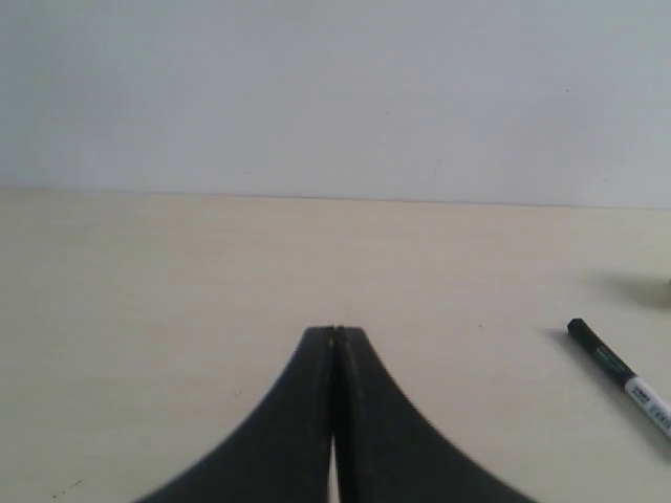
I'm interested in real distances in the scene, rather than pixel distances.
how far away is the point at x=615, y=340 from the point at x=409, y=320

18.7 centimetres

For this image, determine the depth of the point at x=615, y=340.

47.3 centimetres

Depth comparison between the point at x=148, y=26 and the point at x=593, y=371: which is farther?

the point at x=148, y=26

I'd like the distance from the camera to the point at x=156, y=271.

51.4 centimetres

